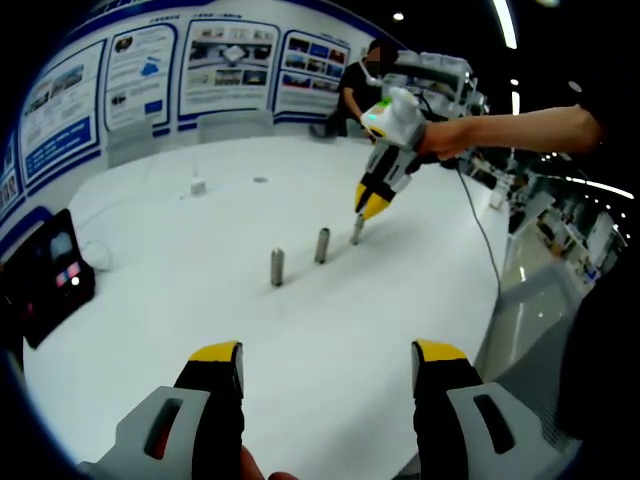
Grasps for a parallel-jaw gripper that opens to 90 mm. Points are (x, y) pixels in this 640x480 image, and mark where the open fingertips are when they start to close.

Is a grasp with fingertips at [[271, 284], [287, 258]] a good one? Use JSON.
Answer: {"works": true}

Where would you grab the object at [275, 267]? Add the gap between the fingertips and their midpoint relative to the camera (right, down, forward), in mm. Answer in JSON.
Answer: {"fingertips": [[263, 273], [290, 266]], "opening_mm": 34, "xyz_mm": [-57, 30, 253]}

